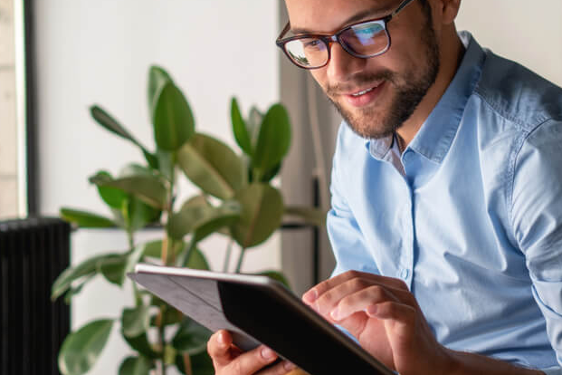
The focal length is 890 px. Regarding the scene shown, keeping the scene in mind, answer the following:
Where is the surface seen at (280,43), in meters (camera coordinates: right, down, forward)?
(0.00, -0.20, 1.27)

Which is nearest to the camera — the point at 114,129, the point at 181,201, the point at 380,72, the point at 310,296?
the point at 310,296

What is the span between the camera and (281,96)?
2764 millimetres

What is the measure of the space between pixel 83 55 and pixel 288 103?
0.68 meters

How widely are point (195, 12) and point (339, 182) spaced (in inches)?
55.9

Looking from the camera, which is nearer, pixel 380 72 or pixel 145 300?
pixel 380 72

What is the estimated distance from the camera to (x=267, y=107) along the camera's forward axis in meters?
2.78

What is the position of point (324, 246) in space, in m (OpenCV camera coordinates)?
(0.14, 0.20, 2.95)

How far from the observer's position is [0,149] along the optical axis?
2.85m

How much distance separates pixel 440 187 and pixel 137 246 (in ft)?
3.72

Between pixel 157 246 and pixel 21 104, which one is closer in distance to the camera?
pixel 157 246

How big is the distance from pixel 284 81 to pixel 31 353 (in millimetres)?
1104

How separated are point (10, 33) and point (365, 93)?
6.23 feet

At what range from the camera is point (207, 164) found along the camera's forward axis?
2.35 meters

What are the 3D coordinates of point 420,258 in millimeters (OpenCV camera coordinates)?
(208, 106, 1330)

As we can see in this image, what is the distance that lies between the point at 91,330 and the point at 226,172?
21.4 inches

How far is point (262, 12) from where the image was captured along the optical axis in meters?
2.75

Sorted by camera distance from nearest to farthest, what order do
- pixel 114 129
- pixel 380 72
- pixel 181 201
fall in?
pixel 380 72 < pixel 114 129 < pixel 181 201

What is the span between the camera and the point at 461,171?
125 cm

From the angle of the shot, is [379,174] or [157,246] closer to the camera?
[379,174]

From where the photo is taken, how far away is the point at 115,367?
2.90 meters

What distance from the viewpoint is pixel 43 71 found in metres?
2.93

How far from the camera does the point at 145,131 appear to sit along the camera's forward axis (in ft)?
9.42
